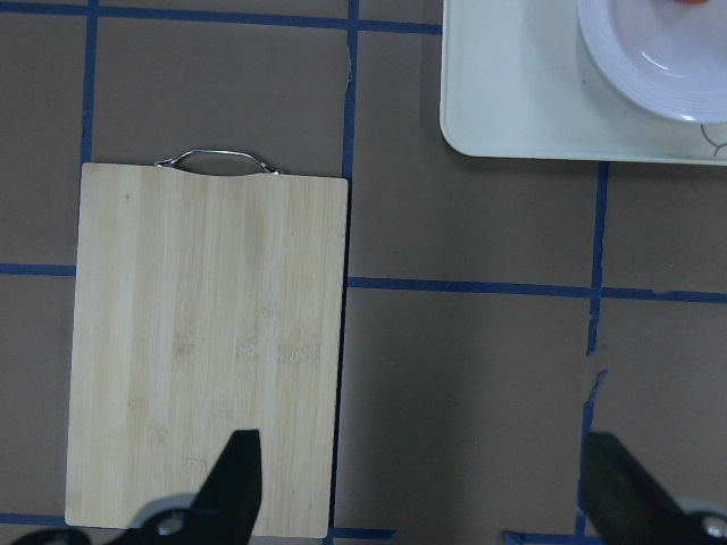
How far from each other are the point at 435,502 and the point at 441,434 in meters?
0.066

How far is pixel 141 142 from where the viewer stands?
19.31 inches

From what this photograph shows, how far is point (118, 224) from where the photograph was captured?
1.590 feet

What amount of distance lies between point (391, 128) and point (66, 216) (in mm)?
315

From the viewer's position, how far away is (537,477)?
19.84 inches

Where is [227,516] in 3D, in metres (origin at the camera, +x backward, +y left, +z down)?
(-0.116, 0.031, 0.054)

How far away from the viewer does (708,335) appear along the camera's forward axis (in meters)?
0.502

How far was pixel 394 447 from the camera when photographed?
50.2 cm

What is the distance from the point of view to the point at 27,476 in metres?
0.496

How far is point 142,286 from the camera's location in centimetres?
48.6

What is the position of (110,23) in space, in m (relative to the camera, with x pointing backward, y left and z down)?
(-0.488, 0.240, -0.232)

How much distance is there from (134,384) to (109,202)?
0.170m

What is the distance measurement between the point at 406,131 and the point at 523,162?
115 mm

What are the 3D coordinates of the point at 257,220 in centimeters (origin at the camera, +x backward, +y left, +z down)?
(-48.6, 10.3, -4.7)

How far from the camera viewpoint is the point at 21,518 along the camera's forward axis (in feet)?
1.630

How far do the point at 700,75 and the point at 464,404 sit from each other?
38.5 cm

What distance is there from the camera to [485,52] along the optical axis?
49.2 cm

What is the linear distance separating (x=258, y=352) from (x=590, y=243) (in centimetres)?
32.9
